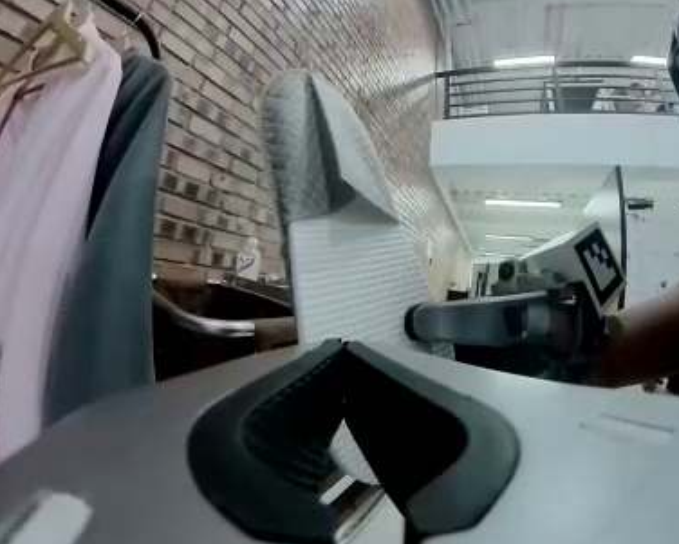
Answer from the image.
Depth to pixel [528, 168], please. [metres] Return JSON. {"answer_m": 2.58}
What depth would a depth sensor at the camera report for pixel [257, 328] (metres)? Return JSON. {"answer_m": 0.41}
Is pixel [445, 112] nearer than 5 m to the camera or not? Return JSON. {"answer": true}
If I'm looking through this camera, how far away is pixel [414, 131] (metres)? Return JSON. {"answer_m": 2.35}
